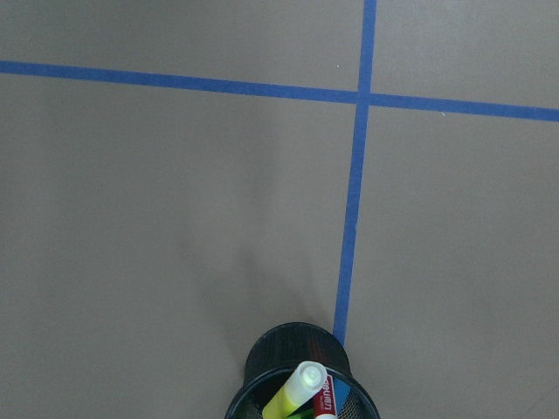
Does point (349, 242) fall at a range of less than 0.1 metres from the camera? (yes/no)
no
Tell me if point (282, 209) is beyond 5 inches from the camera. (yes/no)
yes
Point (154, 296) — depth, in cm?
31.9 centimetres
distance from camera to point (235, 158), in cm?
32.1 centimetres
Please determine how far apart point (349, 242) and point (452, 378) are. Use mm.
134 millimetres
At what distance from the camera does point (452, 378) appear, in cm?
31.6 centimetres
